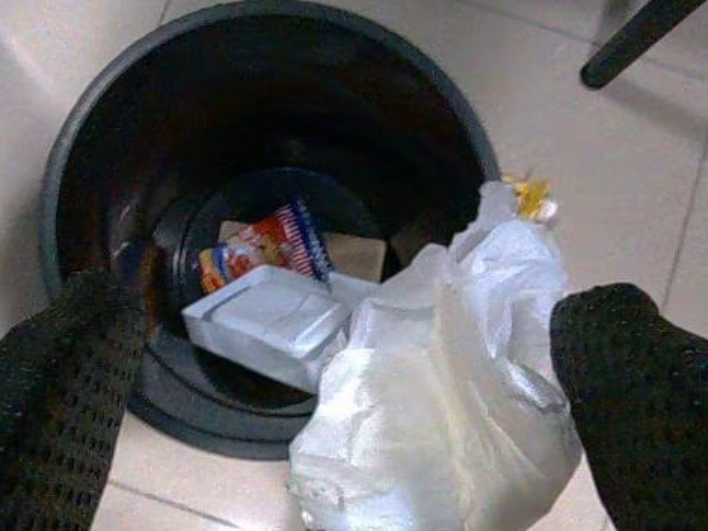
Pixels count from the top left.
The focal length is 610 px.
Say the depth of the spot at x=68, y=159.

Roughly 332 mm from the viewpoint.

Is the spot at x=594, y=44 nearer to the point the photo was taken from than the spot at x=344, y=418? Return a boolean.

false

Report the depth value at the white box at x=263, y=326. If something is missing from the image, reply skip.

Close to 482 mm.

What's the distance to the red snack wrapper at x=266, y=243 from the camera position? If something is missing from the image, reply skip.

Depth: 587 mm.

